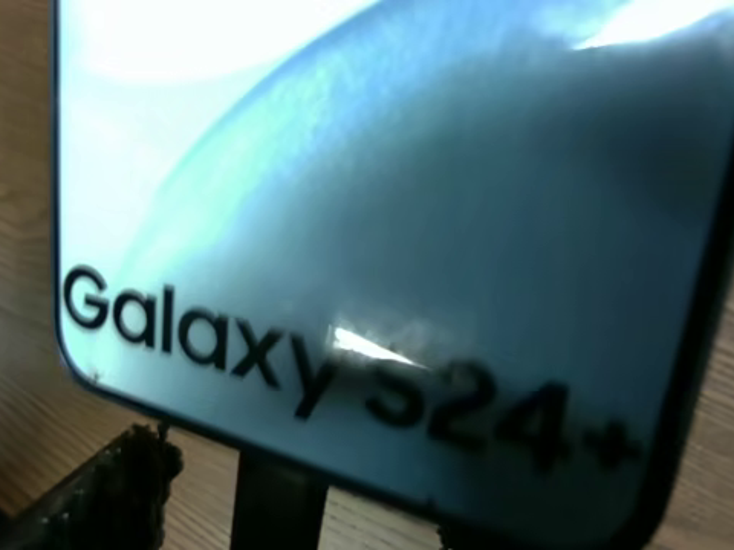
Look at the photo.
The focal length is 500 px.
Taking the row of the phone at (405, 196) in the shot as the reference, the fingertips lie below it.
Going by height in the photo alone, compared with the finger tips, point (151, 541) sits lower.
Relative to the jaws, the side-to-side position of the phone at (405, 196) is 0.4 inches to the right.
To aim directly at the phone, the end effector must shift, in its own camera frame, up.
